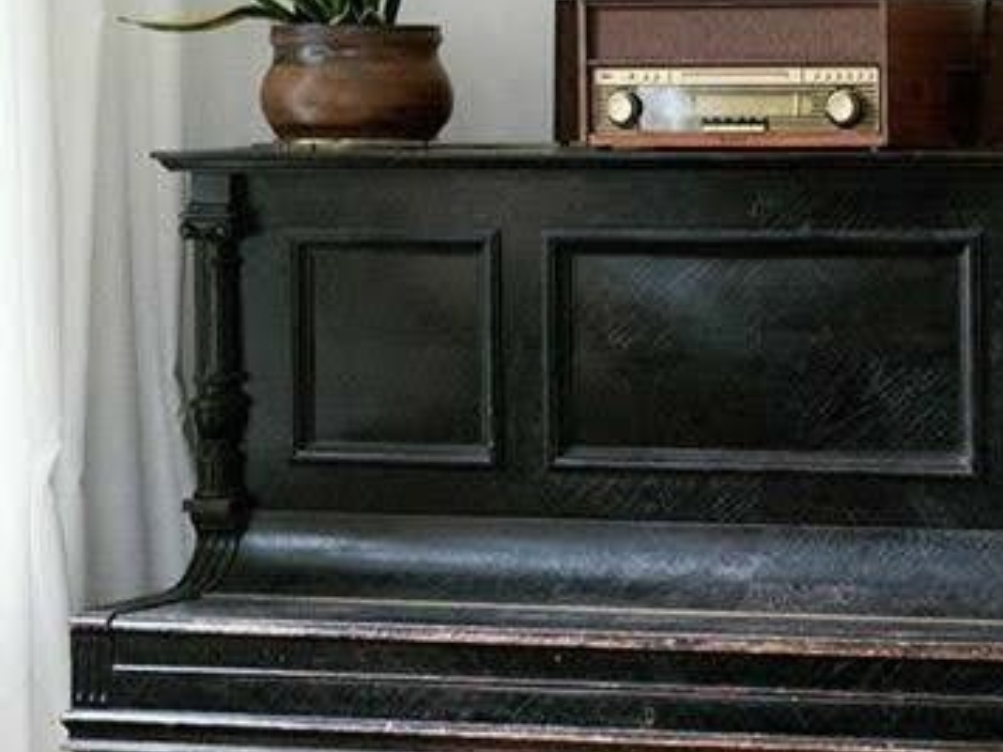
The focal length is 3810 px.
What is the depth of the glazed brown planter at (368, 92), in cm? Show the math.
Opposite edges: (260, 86), (453, 87)
Real size ≈ 24.9 cm
Size in pixels = sqrt((453 - 260)^2 + (87 - 86)^2) = 193 px
Depth = focal length * real size / size in pixels = 3810 * 24.9 / 193 = 491.5 cm
